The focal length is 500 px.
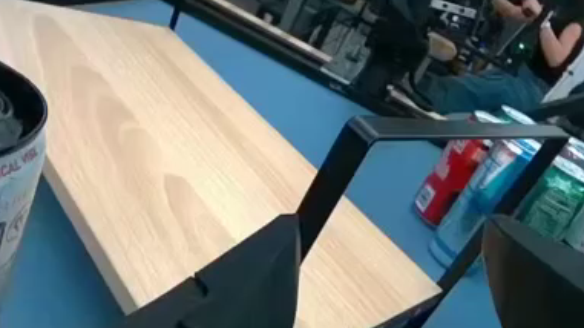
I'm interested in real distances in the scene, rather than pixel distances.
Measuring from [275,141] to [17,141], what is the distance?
0.331 meters

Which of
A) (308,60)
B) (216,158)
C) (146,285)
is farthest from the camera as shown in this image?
(308,60)

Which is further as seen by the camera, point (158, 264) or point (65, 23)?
point (65, 23)

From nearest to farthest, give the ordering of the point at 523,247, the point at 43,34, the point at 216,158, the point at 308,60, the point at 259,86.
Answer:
the point at 523,247, the point at 216,158, the point at 43,34, the point at 259,86, the point at 308,60

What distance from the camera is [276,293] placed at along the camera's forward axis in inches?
3.29

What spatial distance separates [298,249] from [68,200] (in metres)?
0.224

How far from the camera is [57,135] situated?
32.3 centimetres

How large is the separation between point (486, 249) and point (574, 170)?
0.465 m

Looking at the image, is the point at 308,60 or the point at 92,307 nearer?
the point at 92,307

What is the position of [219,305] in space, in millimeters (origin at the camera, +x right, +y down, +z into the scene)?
(-9, 19, 68)

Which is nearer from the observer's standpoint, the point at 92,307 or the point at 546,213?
the point at 92,307

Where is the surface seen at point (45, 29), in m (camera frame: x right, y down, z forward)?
(-0.206, -0.113, 0.438)

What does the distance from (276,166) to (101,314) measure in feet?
0.576

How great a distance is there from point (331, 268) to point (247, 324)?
253 millimetres

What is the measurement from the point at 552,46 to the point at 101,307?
1.493 m

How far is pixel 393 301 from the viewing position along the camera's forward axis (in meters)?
0.319

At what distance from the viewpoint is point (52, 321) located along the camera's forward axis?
25.0 centimetres

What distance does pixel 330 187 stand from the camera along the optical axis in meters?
0.145

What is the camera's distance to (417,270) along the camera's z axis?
36.5cm

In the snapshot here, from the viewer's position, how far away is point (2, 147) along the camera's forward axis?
0.363ft

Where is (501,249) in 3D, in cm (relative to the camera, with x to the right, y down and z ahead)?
(4.0, 1.6, 9.2)

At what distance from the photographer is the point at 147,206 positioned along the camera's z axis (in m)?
0.299

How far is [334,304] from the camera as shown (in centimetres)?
29.1
